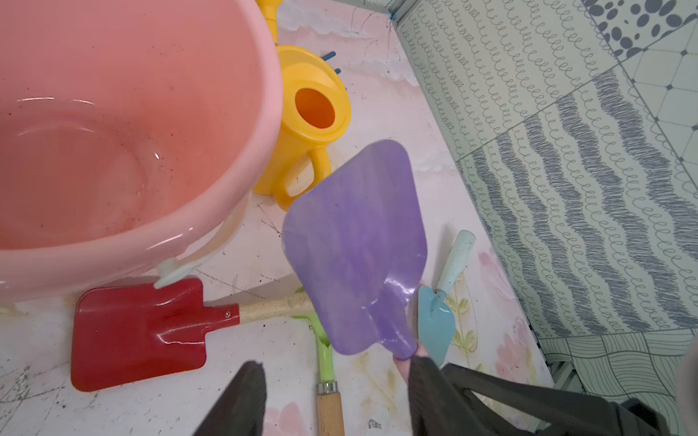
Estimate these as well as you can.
What's nearer the camera in this picture, point (650, 387) or point (77, 354)?
point (77, 354)
What is the direct line distance between point (228, 372) and point (77, 354)? A rough figure will do.
0.11 m
which is nearer, point (122, 310) or point (344, 41)
point (122, 310)
